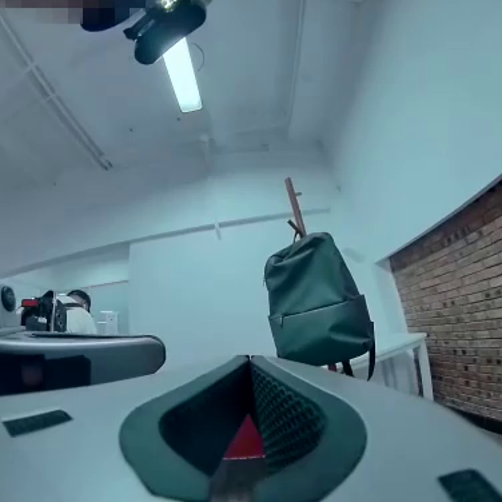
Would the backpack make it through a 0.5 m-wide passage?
yes
